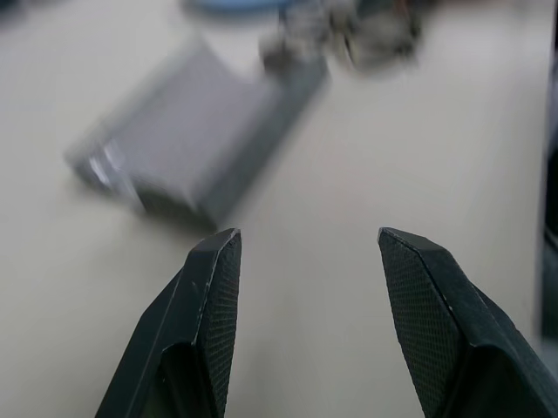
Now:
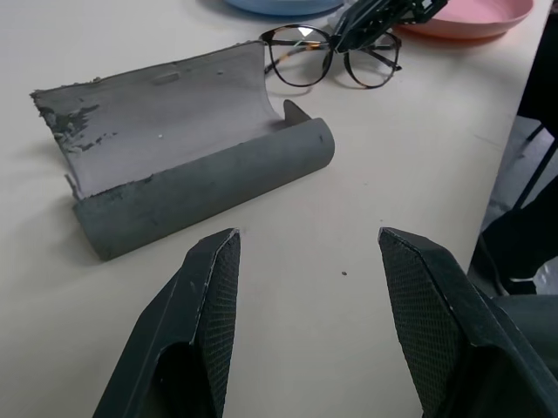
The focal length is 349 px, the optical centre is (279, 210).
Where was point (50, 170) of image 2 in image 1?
[89, 217]
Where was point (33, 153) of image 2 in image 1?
[70, 203]
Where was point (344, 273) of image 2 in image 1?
hidden
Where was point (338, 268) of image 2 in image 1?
hidden
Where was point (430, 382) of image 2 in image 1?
on the gripper
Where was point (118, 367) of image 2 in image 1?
on the gripper
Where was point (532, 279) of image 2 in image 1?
out of view
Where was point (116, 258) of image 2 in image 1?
hidden
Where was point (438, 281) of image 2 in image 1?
on the gripper
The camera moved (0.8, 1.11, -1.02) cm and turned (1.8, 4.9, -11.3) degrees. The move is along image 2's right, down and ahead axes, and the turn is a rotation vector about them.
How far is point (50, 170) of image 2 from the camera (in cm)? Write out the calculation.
Same point in image 1: (89, 217)
Lens distortion: small
Without the rotation = (89, 217) rotated by (-1.8, -4.9, 11.3) degrees = (50, 186)
Disparity in y = 186 - 170 = 16 px
Pixels from centre = 186 - 210 = -24 px
Depth = (focal length * move down - pixels from centre * move ahead) / disparity = (349 * 1.11 - (-24) * (-1.02)) / 16 = (387.39 - 24.48) / 16 = 362.91 / 16 = 22.7 cm
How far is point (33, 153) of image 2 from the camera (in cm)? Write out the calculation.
Same point in image 1: (70, 203)
Lens distortion: small
Without the rotation = (70, 203) rotated by (-1.8, -4.9, 11.3) degrees = (33, 168)
Disparity in y = 168 - 153 = 15 px
Pixels from centre = 168 - 210 = -42 px
Depth = (focal length * move down - pixels from centre * move ahead) / disparity = (349 * 1.11 - (-42) * (-1.02)) / 15 = (387.39 - 42.84) / 15 = 344.55 / 15 = 23.0 cm
